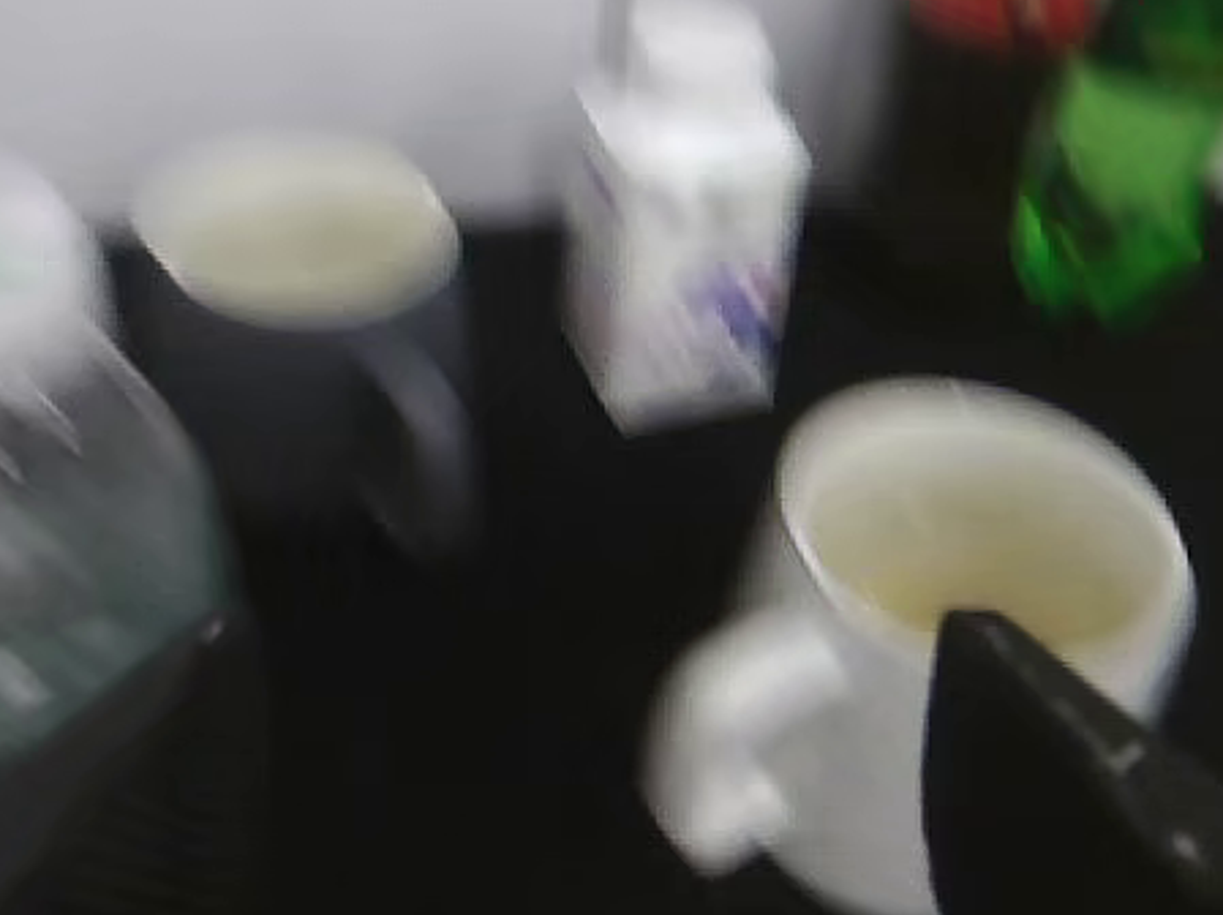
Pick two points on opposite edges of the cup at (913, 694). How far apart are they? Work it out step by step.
True span ≈ 11.9 cm
Endpoints: (814, 893), (1054, 413)
Span in pixels = √((1054 - 814)² + (893 - 413)²) = 537 px
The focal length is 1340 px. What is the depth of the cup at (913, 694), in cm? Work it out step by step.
Depth = focal length × true span / span in pixels = 1340 × 11.9 / 537 = 29.7 cm
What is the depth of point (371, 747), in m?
0.32
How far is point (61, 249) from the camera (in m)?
0.20
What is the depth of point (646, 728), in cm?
32.6
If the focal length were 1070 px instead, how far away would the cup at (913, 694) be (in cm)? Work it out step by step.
Depth = focal length × true span / span in pixels = 1070 × 11.9 / 537 = 23.7 cm
